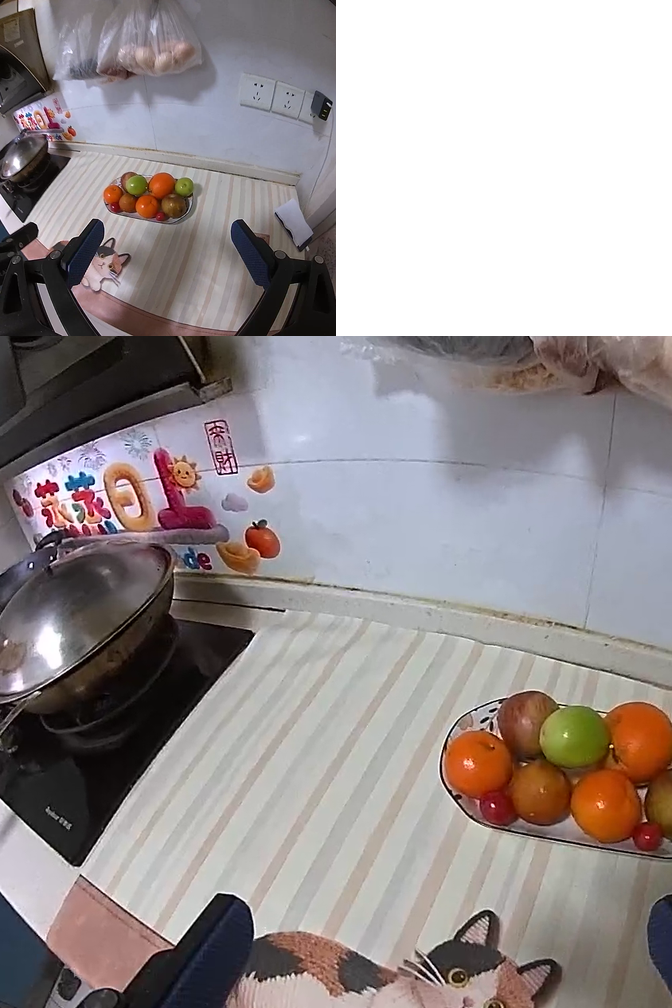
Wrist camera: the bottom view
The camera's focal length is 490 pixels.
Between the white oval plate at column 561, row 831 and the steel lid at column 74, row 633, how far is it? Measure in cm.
55.2 cm

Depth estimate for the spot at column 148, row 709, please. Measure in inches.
24.9 in

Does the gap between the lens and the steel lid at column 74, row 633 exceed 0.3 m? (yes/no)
yes

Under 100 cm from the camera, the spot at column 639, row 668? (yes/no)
yes

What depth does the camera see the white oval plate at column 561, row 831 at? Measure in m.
0.371 m

